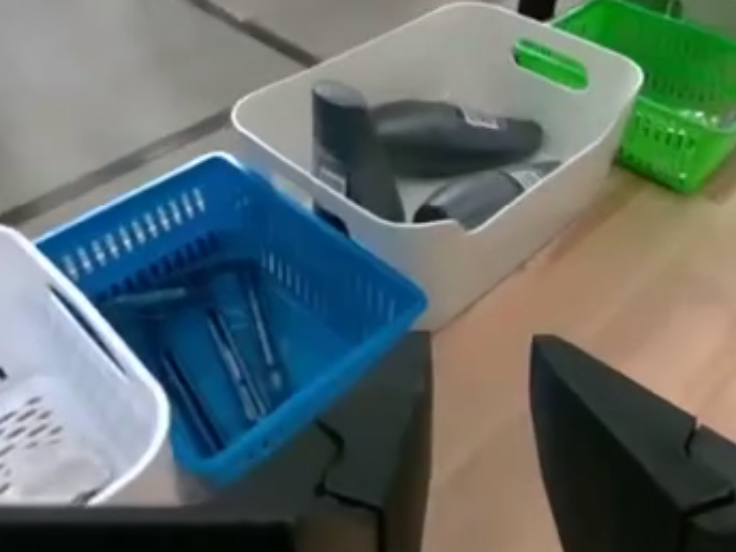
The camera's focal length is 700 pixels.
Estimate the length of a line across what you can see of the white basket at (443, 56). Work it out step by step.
Actual size ~ 15.2 cm
Opposite edges: (369, 42), (559, 228)
Size in the image = sqrt((559 - 369)**2 + (228 - 42)**2) = 266 px
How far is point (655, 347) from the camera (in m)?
0.342
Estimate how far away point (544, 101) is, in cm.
43.3
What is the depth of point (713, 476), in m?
0.063
